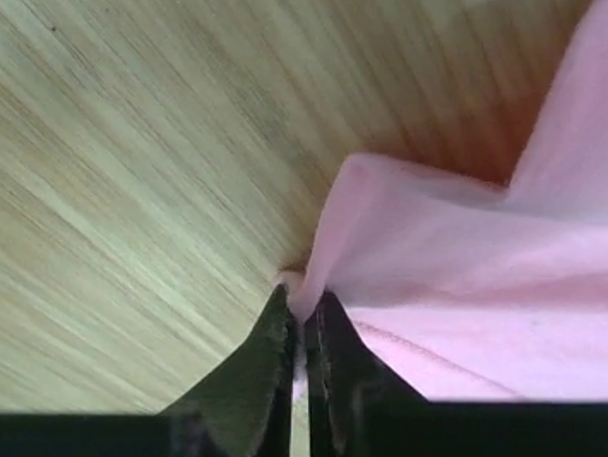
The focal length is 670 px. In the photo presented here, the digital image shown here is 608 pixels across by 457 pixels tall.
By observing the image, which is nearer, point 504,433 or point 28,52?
point 504,433

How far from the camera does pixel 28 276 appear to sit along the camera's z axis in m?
0.160

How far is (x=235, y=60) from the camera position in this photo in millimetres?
106

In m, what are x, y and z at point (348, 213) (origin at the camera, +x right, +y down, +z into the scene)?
(0.009, -0.003, 0.129)

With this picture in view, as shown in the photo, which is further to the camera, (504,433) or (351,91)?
(351,91)

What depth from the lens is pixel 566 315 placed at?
151 millimetres

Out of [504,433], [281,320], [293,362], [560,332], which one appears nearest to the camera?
[504,433]

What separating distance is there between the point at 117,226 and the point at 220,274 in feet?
0.084

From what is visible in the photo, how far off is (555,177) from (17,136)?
0.097 m

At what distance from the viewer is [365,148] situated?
4.71 inches

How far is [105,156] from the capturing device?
0.126 metres

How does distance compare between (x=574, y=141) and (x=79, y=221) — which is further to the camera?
(x=79, y=221)

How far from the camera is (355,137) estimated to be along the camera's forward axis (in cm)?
11.8

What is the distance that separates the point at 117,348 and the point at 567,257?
0.392 ft

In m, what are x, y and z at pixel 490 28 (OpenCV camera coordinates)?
(0.028, -0.030, 0.099)

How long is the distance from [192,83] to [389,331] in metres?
0.078

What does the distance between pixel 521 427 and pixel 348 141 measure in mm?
89

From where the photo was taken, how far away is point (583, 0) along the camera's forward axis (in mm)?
94

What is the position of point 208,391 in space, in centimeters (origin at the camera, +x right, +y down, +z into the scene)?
(-1.3, 2.2, 9.1)

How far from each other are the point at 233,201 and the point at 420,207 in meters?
0.037

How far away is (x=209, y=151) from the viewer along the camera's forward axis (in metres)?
0.123

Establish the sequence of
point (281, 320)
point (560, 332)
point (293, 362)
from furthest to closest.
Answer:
1. point (560, 332)
2. point (281, 320)
3. point (293, 362)

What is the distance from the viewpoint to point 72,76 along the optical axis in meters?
0.111
